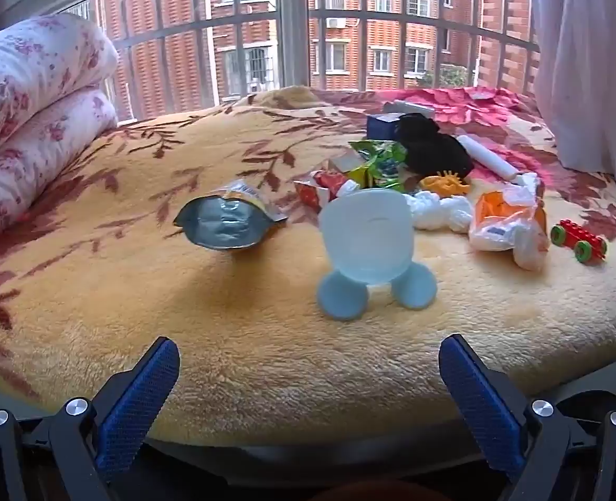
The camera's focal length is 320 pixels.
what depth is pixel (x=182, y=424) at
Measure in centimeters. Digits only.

16.7

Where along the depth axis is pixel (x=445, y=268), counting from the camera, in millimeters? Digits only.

230

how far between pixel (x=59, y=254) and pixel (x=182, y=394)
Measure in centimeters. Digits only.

21.5

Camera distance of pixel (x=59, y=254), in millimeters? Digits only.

258

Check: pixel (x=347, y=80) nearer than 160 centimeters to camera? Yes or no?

yes

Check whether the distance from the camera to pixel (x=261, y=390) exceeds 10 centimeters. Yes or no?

yes

